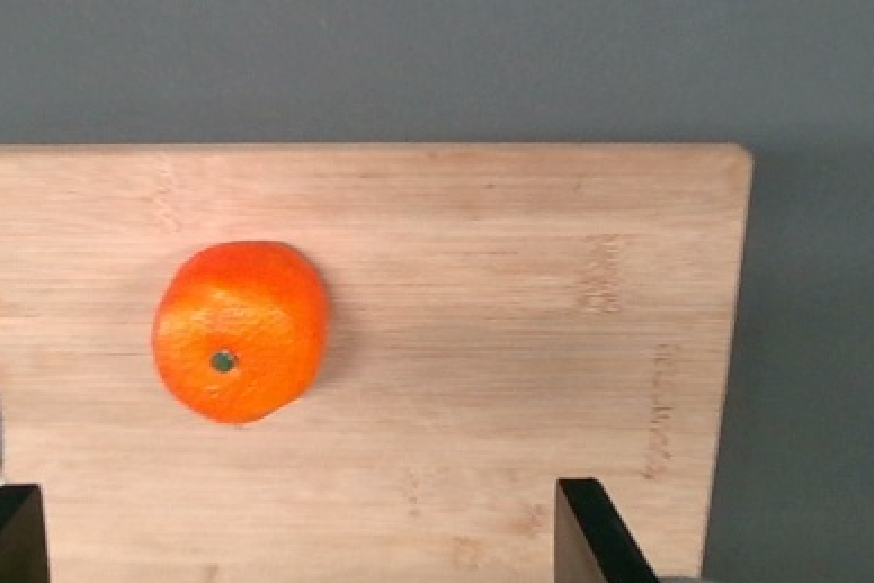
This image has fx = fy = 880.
Do you know how wide the orange is?
(1) 0.096 m
(2) 0.066 m
=> 2
